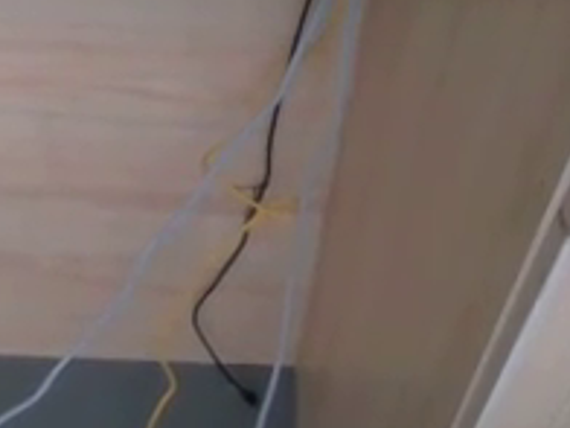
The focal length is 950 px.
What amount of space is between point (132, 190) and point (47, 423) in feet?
1.15

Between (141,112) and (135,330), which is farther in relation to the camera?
(135,330)

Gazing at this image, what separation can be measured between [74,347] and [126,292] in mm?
142

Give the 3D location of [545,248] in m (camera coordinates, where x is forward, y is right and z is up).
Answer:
(0.460, 0.121, -0.017)

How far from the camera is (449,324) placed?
1.939 ft

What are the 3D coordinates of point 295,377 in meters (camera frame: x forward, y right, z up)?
(1.247, 0.008, -0.214)

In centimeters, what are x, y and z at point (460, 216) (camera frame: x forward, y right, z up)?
(57.6, 10.2, -0.3)

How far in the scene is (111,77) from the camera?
954mm

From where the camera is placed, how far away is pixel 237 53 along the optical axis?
0.93 meters

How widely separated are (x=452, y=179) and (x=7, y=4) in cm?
50.4

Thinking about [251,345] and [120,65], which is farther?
[251,345]

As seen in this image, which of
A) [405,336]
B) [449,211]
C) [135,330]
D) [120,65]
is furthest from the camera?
[135,330]

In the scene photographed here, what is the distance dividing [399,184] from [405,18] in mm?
125

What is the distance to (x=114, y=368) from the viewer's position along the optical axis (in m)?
1.26

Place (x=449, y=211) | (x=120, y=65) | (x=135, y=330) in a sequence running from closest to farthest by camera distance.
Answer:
(x=449, y=211) < (x=120, y=65) < (x=135, y=330)

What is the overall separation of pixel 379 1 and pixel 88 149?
0.38m

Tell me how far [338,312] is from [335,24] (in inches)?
11.17

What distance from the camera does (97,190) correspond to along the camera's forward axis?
3.499ft

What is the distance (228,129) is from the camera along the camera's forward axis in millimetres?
1004

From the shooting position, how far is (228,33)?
3.010 feet

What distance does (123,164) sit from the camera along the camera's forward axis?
1038mm

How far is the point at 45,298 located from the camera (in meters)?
1.20

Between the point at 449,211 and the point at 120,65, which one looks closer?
the point at 449,211
